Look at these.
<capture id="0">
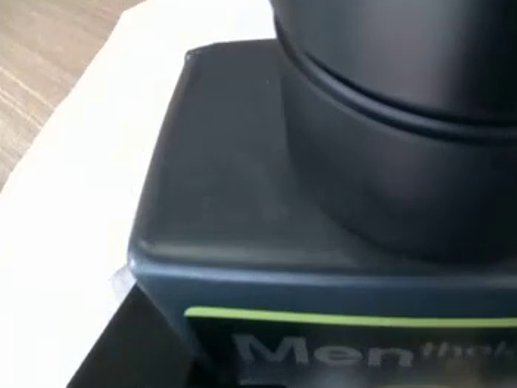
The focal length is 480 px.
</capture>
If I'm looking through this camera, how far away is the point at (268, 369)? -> 3.0 in.
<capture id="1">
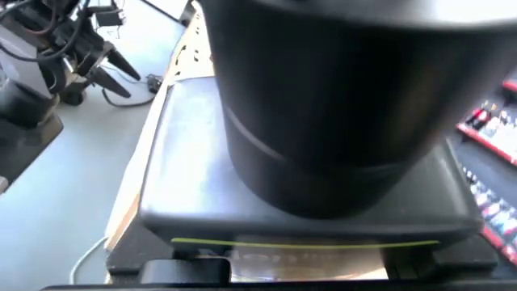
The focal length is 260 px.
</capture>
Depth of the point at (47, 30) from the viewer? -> 15.7 in.
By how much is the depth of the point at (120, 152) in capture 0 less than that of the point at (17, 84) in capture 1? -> 3.5 in.
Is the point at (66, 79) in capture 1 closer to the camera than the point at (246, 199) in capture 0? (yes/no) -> No.
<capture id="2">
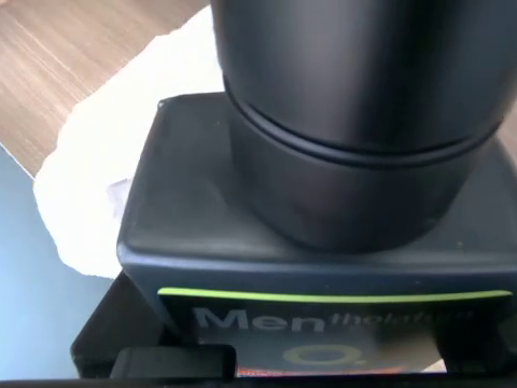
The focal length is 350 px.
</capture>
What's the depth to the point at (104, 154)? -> 15.8 in.
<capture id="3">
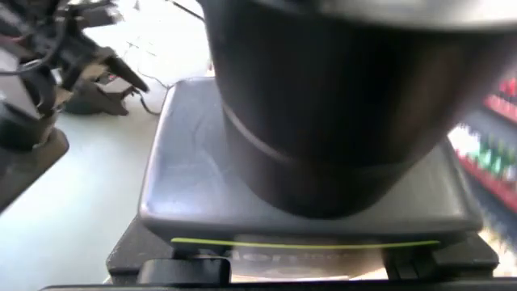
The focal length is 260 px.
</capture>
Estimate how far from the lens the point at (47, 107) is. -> 15.0 in.
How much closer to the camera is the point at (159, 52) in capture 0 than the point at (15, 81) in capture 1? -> 3.6 in.
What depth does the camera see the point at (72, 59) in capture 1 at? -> 17.1 in.
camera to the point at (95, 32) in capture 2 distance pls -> 21.0 in.
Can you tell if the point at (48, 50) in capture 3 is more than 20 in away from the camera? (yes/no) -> No.
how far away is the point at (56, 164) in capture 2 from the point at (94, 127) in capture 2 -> 2.4 in.
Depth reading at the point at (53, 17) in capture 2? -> 21.6 in.
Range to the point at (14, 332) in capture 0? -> 12.8 in.
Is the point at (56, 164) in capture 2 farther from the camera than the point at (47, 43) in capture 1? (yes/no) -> No.
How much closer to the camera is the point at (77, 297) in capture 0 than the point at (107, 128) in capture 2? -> 2.8 in.
